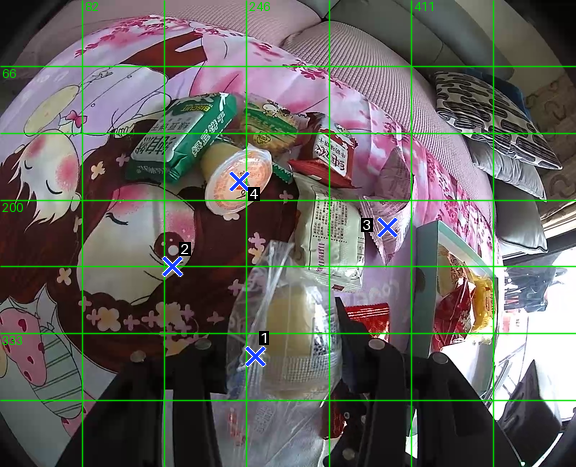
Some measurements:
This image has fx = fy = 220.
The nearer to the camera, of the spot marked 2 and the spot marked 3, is the spot marked 2.
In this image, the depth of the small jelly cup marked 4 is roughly 0.125 m.
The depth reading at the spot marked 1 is 0.080 m.
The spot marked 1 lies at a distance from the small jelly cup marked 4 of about 0.095 m.
